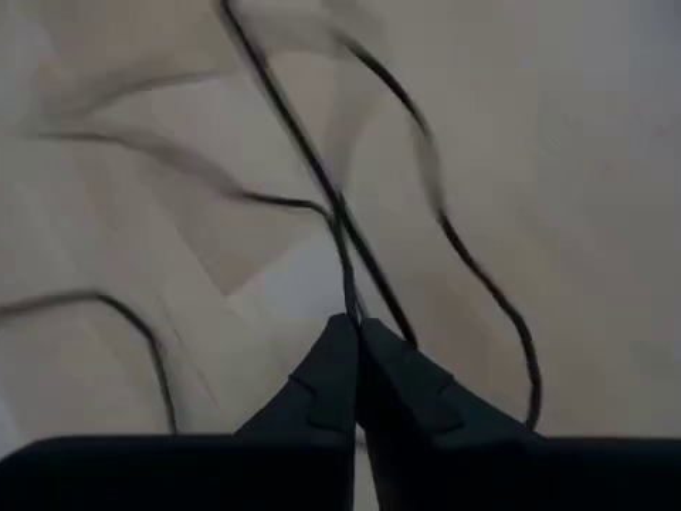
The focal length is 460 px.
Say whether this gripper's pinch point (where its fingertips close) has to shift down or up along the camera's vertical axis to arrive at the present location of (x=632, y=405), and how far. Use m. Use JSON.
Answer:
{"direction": "down", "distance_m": 0.023}

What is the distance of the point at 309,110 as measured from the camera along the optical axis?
15.1 centimetres

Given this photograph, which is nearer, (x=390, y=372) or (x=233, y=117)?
(x=390, y=372)

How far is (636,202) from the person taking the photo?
0.14 m

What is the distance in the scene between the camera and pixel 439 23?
0.487 feet

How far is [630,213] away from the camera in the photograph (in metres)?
0.14

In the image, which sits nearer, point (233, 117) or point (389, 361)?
point (389, 361)

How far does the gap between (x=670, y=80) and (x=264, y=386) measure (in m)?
0.15

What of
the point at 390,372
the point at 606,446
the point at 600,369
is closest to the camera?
the point at 606,446

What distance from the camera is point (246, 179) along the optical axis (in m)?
0.15

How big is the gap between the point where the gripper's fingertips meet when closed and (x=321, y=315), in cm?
3.8

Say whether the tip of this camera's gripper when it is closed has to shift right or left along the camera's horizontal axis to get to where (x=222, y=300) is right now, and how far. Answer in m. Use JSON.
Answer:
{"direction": "left", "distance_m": 0.043}

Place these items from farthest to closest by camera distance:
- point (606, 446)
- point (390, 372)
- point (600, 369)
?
1. point (600, 369)
2. point (390, 372)
3. point (606, 446)

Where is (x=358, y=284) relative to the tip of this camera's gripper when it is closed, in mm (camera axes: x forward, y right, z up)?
(36, 1, 10)

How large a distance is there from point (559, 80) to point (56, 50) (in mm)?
174

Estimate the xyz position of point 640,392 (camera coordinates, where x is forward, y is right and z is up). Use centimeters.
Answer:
(13.4, 8.5, -3.9)

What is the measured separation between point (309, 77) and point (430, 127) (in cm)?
4.3

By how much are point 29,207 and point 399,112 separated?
5.32 inches

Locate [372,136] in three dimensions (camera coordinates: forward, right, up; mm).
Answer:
(148, 10, 38)

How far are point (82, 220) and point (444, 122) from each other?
12.7 cm

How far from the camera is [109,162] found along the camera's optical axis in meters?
0.16

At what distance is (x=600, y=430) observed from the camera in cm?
13.5

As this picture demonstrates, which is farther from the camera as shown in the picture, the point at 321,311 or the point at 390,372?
the point at 321,311

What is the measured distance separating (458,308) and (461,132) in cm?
5.4

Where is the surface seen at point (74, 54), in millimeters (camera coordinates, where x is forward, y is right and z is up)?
(163, -98, 74)

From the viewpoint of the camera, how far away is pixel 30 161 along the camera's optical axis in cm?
16.2

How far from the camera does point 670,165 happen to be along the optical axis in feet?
0.45
